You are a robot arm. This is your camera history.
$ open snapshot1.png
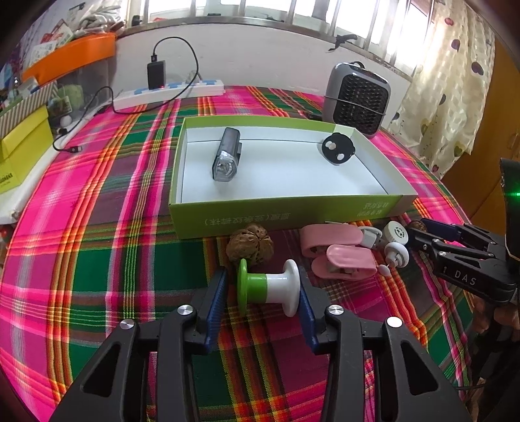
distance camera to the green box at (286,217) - 14.3 cm
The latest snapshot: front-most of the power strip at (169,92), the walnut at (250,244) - The walnut
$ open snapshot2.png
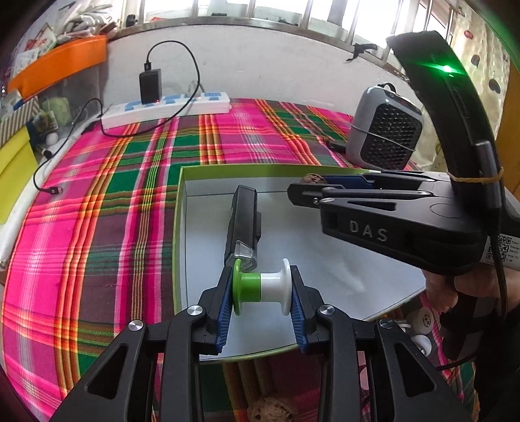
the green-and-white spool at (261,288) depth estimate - 10.6 cm
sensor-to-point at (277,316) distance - 12.4 cm
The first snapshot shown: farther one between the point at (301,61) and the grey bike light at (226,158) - The point at (301,61)
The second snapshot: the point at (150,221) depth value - 15.8 cm
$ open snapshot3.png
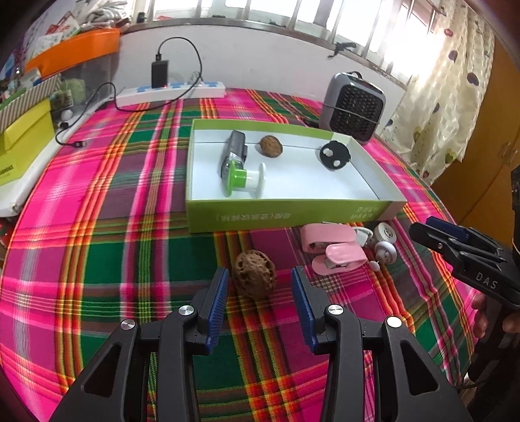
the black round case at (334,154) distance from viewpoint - 24.9 cm
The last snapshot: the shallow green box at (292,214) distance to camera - 15.9 cm
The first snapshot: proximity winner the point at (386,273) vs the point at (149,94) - The point at (386,273)
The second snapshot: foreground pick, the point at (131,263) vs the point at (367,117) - The point at (131,263)
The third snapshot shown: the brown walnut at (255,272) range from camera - 11.8 cm
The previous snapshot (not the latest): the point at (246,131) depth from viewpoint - 29.0 cm
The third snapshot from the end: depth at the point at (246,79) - 47.9 cm
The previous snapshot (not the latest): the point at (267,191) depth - 19.8 cm
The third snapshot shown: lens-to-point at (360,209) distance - 17.7 cm
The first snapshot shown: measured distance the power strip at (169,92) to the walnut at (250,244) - 39.6 cm
